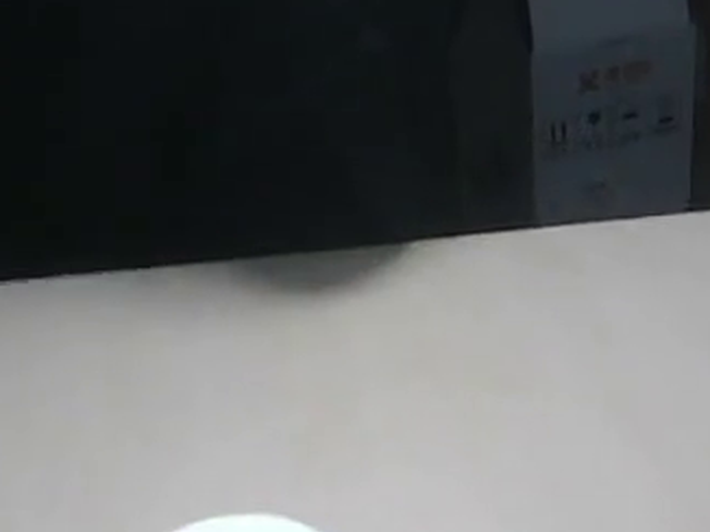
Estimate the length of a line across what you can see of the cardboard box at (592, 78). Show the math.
Actual size ≈ 21.3 cm
Opposite edges: (533, 80), (696, 75)
Apparent size = √((696 − 533)² + (80 − 75)²) = 163 px
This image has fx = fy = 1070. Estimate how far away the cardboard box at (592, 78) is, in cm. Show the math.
Distance from the camera = focal length × actual size ÷ apparent size = 1070 × 21.3 ÷ 163 = 139.8 cm
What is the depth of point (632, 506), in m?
0.415
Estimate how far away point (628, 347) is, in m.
0.516
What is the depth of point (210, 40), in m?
0.581
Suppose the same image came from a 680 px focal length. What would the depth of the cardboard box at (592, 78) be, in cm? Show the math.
Distance from the camera = focal length × actual size ÷ apparent size = 680 × 21.3 ÷ 163 = 88.9 cm
